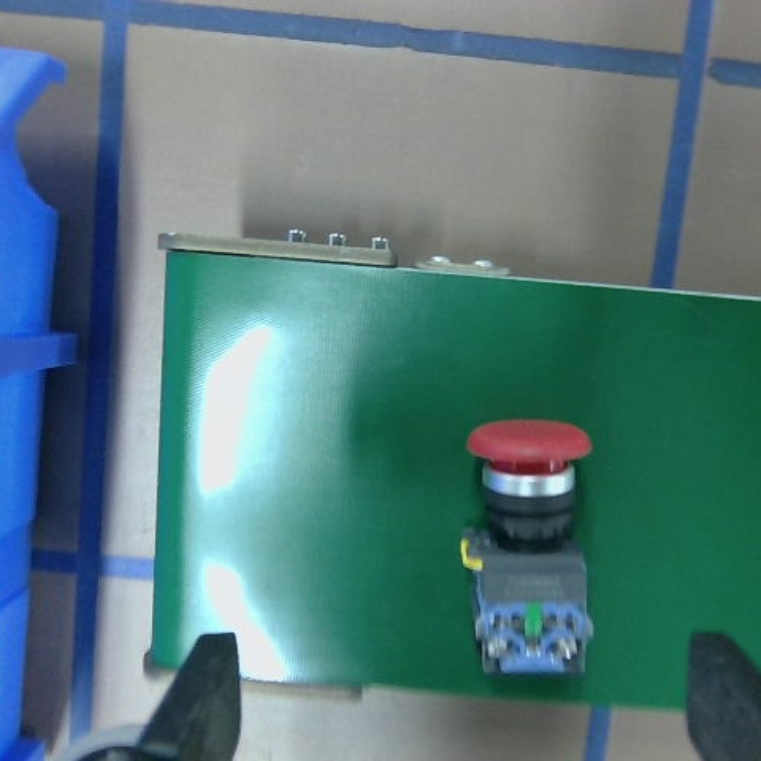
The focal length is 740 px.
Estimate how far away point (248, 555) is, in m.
0.257
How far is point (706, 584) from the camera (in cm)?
25.7
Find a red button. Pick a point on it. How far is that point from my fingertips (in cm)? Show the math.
Where the fingertips would meet: pixel (470, 647), depth ≈ 16.0 cm
Red button: pixel (533, 447), depth ≈ 24.2 cm
Ahead = object depth − fingertip depth = 24.2 − 16.0 = 8.2 cm
Right of the fingertips ≈ 2.7 cm
Down from the fingertips ≈ -3.6 cm
Straight-line distance = √(ahead² + right² + down²) = √(8.2² + 2.7² + (-3.6)²) = 9.4 cm
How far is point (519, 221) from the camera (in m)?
0.313
